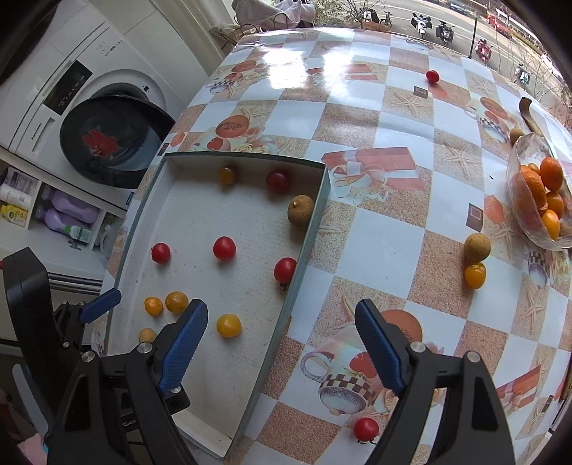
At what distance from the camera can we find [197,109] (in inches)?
11.88

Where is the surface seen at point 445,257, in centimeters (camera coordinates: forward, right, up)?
(15.1, 14.4, -1.1)

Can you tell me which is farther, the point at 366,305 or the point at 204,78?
the point at 204,78

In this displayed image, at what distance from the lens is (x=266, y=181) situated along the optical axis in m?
0.203

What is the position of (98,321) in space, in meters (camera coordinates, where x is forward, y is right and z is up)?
(0.263, -0.312, -0.132)

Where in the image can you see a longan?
(476, 247)

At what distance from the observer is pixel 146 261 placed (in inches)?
9.72

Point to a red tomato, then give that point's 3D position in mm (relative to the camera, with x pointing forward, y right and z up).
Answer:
[285, 270], at (172, 4, -20)

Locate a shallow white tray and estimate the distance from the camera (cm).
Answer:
(306, 243), 16.2 cm

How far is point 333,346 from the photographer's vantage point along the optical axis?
6.49 inches

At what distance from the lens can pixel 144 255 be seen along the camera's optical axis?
9.87 inches

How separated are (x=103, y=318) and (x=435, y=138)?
527 millimetres

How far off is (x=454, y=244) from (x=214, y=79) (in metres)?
0.458

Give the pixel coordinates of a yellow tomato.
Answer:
(474, 276)

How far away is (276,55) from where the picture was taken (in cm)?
28.6

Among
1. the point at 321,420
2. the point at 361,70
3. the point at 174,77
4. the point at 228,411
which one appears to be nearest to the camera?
the point at 321,420

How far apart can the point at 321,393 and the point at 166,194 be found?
0.292 meters

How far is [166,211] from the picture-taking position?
256 millimetres

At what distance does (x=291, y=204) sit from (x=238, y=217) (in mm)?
65

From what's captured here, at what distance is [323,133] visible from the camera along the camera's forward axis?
216mm

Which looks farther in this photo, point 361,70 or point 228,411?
point 361,70
